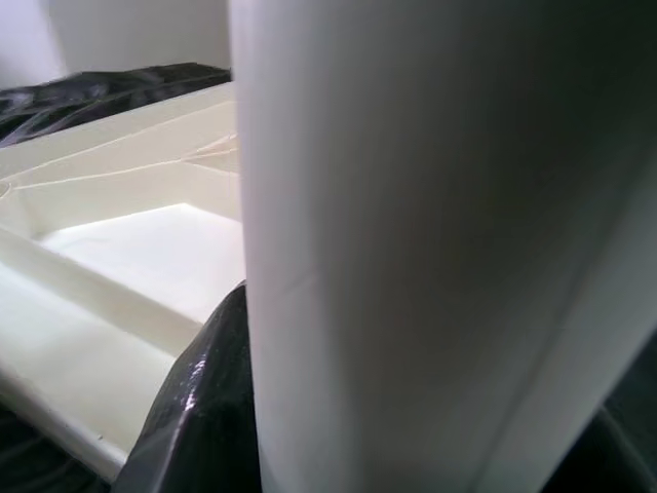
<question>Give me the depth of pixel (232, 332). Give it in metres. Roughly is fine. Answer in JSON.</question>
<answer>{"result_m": 0.07}</answer>
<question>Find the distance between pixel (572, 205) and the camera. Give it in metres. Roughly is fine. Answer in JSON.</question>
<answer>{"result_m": 0.05}</answer>
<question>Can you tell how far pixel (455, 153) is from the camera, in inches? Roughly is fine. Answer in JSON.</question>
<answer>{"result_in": 2}</answer>
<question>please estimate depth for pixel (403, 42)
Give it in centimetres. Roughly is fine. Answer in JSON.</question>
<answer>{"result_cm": 5}</answer>
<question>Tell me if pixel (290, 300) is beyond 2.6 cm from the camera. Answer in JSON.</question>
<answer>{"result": true}</answer>
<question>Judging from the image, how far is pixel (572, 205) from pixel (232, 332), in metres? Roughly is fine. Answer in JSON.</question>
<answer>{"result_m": 0.05}</answer>
